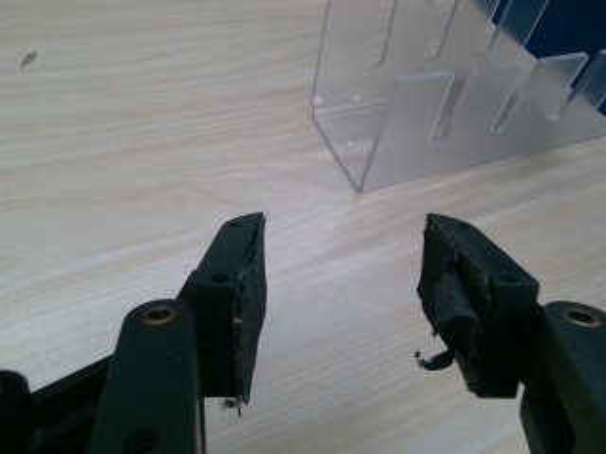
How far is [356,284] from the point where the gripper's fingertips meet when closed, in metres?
0.070

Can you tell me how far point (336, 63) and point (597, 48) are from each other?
14.6cm

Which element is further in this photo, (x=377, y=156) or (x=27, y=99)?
(x=27, y=99)

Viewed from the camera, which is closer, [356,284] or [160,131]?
[356,284]

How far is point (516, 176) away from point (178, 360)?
0.748 ft

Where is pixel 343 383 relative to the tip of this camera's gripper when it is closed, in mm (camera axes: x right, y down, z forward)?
(4, 51, 41)

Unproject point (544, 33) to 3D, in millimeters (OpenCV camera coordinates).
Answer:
(151, -121, 252)

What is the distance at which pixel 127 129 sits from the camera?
0.725 feet

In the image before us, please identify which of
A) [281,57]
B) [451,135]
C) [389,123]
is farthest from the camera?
[281,57]

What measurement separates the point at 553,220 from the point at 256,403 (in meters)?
0.179

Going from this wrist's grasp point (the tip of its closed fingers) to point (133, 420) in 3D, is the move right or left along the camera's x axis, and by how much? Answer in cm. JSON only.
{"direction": "left", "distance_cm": 3.2}

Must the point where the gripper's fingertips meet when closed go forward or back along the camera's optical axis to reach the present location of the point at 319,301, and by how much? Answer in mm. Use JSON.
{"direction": "forward", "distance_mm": 60}

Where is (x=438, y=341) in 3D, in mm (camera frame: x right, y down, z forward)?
(55, 47, 167)

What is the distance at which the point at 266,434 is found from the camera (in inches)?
5.58

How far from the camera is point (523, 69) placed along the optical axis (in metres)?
0.178

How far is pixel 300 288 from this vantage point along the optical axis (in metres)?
0.176

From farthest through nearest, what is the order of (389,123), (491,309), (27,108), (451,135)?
1. (27,108)
2. (451,135)
3. (389,123)
4. (491,309)

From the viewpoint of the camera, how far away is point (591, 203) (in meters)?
0.227

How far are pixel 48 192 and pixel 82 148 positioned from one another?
0.100ft

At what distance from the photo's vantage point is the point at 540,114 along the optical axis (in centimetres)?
21.3

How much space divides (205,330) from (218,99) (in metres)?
0.195

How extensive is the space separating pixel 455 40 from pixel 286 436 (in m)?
0.225

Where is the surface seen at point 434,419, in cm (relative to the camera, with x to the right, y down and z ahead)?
(4.9, 7.1, 15.1)

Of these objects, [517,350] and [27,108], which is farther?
[27,108]

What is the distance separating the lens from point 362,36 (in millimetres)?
211

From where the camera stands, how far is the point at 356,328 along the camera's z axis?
168mm

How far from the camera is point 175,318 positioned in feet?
0.230
